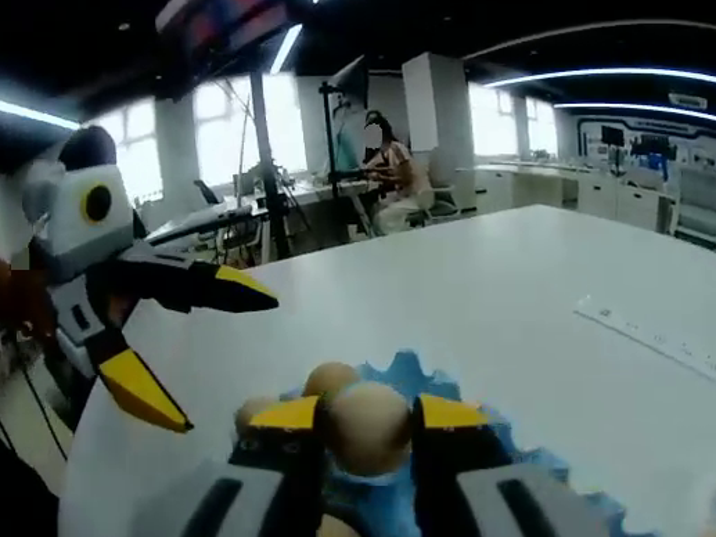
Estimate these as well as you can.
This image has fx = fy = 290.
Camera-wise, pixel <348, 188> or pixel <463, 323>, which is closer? pixel <463, 323>
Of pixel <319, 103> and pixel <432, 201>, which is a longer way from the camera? pixel <319, 103>
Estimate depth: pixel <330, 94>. 5.5 feet
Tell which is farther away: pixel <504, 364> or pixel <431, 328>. pixel <431, 328>
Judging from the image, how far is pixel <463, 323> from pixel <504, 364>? 0.3 feet
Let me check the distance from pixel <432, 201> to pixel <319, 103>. 10.3 feet
